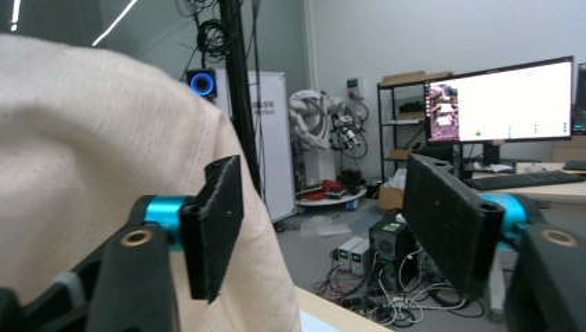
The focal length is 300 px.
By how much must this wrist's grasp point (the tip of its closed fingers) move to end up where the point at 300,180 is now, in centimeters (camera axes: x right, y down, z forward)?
(7.4, 15.7, 322.5)

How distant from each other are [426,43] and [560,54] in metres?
1.025

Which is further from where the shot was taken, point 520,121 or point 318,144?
point 318,144

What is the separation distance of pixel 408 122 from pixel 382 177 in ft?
2.164

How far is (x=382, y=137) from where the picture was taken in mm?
3146

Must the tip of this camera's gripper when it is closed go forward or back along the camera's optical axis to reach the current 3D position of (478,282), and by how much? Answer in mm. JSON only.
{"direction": "back", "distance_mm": 41}

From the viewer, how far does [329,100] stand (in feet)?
11.244

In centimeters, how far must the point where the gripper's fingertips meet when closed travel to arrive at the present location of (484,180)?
145.1

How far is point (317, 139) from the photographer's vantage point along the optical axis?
3005mm

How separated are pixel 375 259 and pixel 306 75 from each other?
278.3cm

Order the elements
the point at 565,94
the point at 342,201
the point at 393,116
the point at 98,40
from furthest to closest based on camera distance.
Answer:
1. the point at 393,116
2. the point at 342,201
3. the point at 98,40
4. the point at 565,94

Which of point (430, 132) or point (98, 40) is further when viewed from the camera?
point (98, 40)

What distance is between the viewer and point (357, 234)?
2.479 m

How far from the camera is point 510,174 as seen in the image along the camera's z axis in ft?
4.438

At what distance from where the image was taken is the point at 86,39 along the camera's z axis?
7.494ft

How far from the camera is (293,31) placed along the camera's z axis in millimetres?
3674

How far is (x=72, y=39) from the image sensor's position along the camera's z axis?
222.1 cm

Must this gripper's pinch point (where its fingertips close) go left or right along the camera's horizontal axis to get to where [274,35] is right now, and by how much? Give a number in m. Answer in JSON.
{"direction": "left", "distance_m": 0.224}

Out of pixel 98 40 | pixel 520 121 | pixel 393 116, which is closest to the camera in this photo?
pixel 520 121

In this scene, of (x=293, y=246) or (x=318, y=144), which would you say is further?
(x=318, y=144)

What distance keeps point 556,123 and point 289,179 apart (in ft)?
6.338

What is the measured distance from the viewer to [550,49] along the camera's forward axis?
2225 mm

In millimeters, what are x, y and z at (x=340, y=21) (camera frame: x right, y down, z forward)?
(554, -1679, 3483)

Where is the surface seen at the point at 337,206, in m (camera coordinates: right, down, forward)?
(0.477, 0.436, 3.204)

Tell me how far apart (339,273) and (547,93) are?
56.87 inches

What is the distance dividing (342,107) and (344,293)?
2321 millimetres

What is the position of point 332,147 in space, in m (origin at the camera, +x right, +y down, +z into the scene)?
(0.403, -0.189, 3.090)
